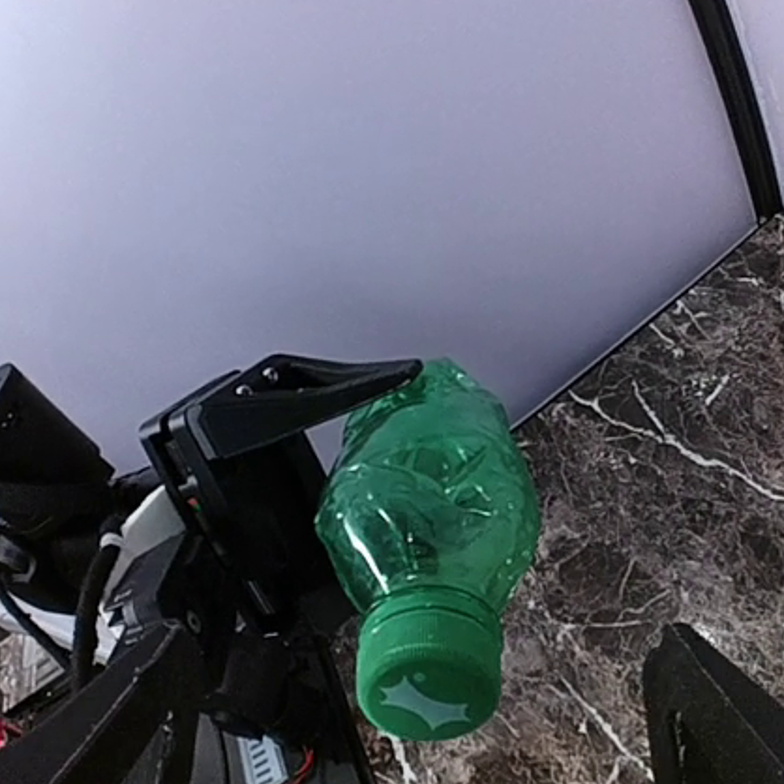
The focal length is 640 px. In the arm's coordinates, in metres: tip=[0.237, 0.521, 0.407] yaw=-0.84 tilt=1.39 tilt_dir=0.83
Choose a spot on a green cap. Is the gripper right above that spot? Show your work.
Green cap: at (430, 644)
Where the gripper would land: (492, 710)
Gap right in the picture: about -0.006 m
Gap up in the picture: about 0.011 m
Picture right, in the arm's axes = (cos(yaw), sin(yaw)) = (cos(-0.84), sin(-0.84)) = (0.667, -0.745)
Picture up, in the arm's axes = (-sin(yaw), cos(yaw)) = (0.745, 0.667)
Move = gap right * picture right + gap up * picture up = -0.006 * (0.667, -0.745) + 0.011 * (0.745, 0.667) = (0.004, 0.012) m
New position = tip + move = (0.237, 0.521) + (0.004, 0.012) = (0.241, 0.533) m
Length of the move = sqrt(0.004^2 + 0.012^2) = 0.013 m
Lined up (within 0.02 m)? 0.013 < 0.02, so yes
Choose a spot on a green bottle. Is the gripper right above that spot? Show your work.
Green bottle: at (430, 518)
Where the gripper would land: (492, 710)
Gap right in the picture: about -0.011 m
Gap up in the picture: about 0.050 m
Picture right, in the arm's axes = (cos(yaw), sin(yaw)) = (cos(-0.84), sin(-0.84)) = (0.667, -0.745)
Picture up, in the arm's axes = (-sin(yaw), cos(yaw)) = (0.745, 0.667)
Move = gap right * picture right + gap up * picture up = -0.011 * (0.667, -0.745) + 0.050 * (0.745, 0.667) = (0.030, 0.042) m
New position = tip + move = (0.237, 0.521) + (0.030, 0.042) = (0.267, 0.563) m
Length of the move = sqrt(0.030^2 + 0.042^2) = 0.052 m
Lined up (within 0.02 m)? 0.052 >= 0.02, so no
